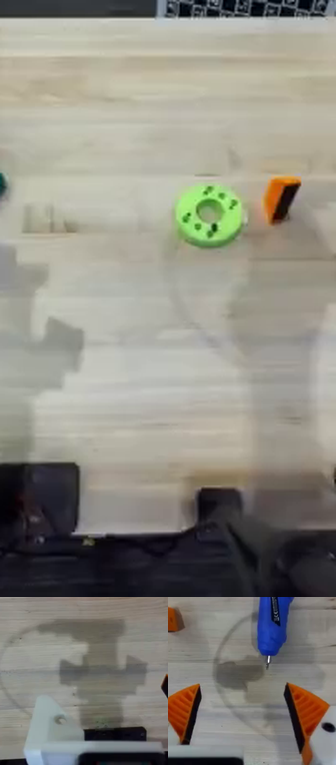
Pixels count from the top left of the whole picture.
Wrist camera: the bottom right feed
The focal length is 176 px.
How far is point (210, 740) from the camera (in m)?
0.37
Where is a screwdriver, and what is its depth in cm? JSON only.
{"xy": [273, 623], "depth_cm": 26.2}
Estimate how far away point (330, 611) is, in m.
0.29
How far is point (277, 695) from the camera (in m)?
0.34
